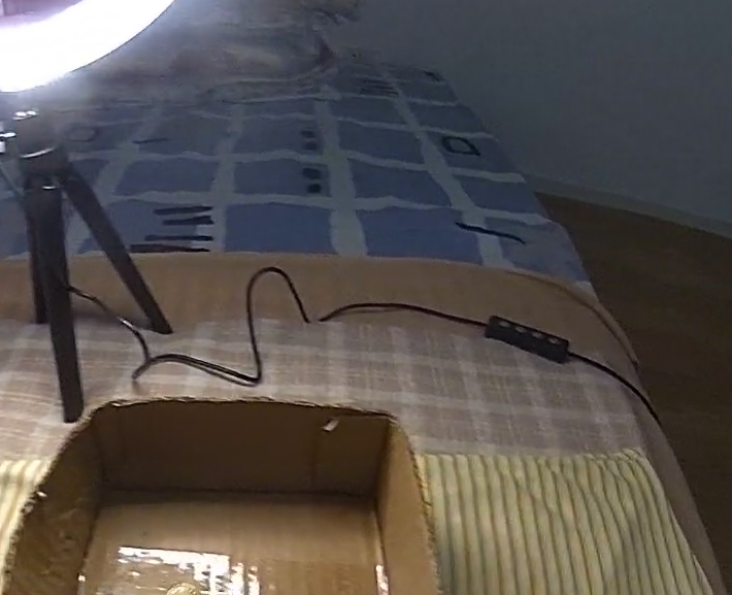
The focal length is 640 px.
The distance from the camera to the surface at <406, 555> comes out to 27 cm.
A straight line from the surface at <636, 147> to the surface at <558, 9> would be 44 cm long.
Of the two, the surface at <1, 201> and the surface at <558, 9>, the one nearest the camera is the surface at <1, 201>.
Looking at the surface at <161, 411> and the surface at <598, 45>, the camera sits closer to the surface at <161, 411>.
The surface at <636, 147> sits 167 cm from the camera.
